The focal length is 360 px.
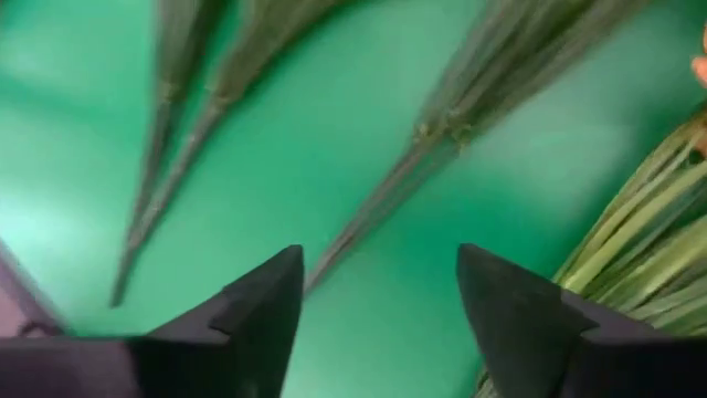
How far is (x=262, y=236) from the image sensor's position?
7.57 inches

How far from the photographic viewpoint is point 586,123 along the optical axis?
0.466ft

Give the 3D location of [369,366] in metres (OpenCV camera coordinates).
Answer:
(0.008, 0.084, 0.175)

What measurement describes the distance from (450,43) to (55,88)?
0.259 metres

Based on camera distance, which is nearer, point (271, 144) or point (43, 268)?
point (271, 144)

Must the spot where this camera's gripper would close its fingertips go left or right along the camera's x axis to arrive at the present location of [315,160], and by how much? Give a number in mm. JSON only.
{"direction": "left", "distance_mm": 29}

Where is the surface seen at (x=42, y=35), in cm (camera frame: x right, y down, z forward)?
(-21.2, -11.0, 24.2)

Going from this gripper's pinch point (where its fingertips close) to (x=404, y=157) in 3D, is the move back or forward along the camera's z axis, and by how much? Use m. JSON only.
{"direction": "forward", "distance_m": 0.057}

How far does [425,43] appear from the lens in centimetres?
16.1

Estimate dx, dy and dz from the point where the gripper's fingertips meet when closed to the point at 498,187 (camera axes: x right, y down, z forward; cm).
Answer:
(5.2, -2.3, 4.4)

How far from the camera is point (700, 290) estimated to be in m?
0.118

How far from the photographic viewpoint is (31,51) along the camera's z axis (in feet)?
0.806

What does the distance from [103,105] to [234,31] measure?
106mm

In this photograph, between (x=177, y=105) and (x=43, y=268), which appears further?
(x=43, y=268)

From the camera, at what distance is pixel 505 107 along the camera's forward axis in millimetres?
150

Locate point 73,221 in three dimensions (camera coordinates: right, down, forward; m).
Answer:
(-0.189, 0.017, 0.239)

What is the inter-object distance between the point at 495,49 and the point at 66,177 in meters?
0.273

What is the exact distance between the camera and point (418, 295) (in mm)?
166

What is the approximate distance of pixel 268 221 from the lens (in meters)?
0.191

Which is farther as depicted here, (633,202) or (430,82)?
(430,82)

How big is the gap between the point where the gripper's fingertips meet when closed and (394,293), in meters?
0.067

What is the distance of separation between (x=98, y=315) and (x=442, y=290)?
0.225 m

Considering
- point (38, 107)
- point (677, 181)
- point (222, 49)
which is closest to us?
point (677, 181)

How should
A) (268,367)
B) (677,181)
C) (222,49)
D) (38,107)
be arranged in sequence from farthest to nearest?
(38,107)
(222,49)
(677,181)
(268,367)

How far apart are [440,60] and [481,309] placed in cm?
11.1

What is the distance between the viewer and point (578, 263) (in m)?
0.134

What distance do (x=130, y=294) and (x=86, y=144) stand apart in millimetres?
103
